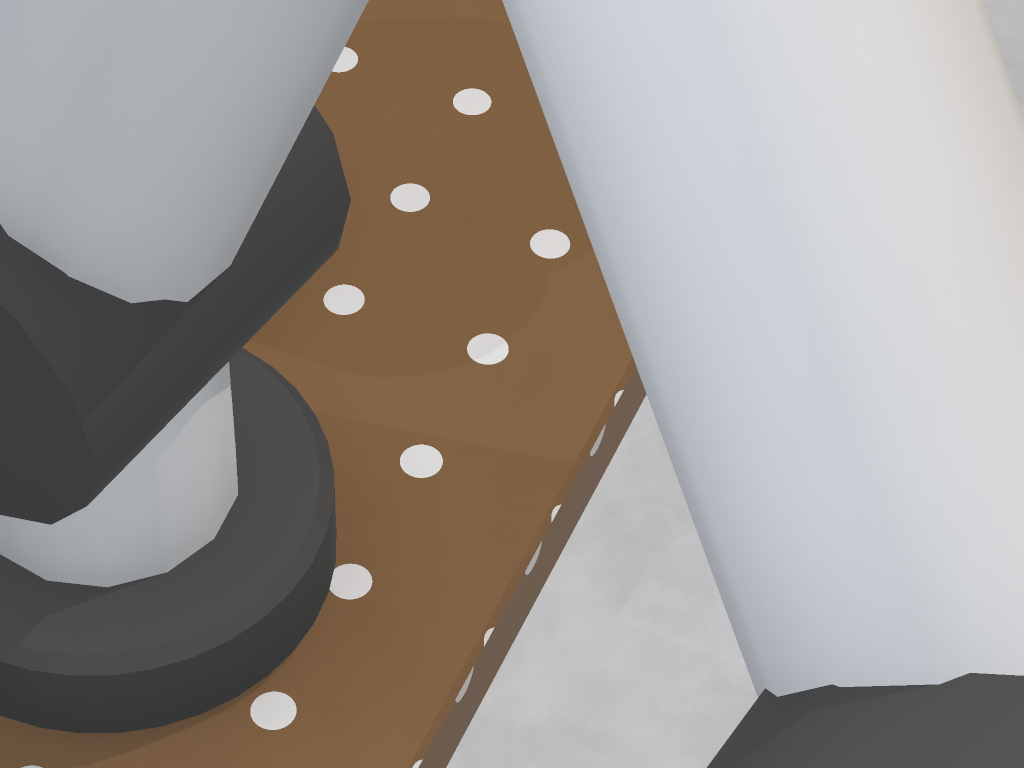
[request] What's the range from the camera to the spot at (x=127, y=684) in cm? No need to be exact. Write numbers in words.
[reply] Seventy-seven centimetres
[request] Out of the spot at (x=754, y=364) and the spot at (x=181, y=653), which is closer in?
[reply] The spot at (x=754, y=364)
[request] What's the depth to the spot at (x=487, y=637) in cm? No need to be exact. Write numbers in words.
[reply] Eighty-one centimetres
